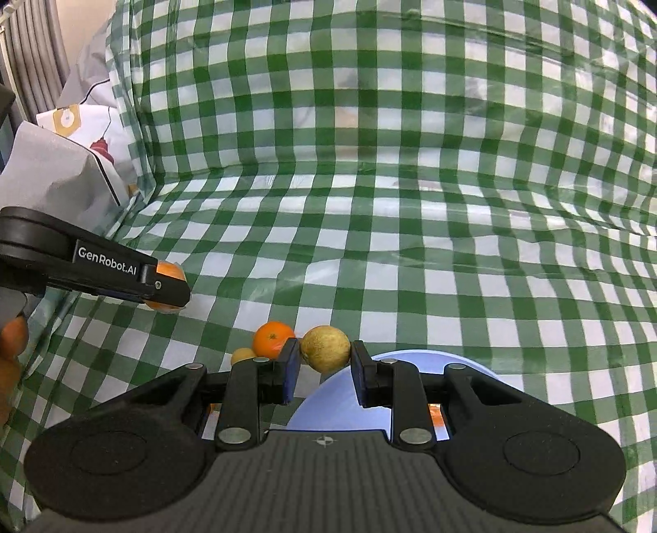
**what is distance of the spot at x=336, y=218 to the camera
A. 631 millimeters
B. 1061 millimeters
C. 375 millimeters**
C

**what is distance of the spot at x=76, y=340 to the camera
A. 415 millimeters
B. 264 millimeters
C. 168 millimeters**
B

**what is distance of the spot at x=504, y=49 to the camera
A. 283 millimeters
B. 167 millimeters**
A

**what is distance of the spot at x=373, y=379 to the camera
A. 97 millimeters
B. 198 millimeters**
A

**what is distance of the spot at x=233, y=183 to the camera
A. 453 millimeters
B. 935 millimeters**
A

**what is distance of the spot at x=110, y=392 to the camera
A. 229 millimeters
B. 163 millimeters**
A

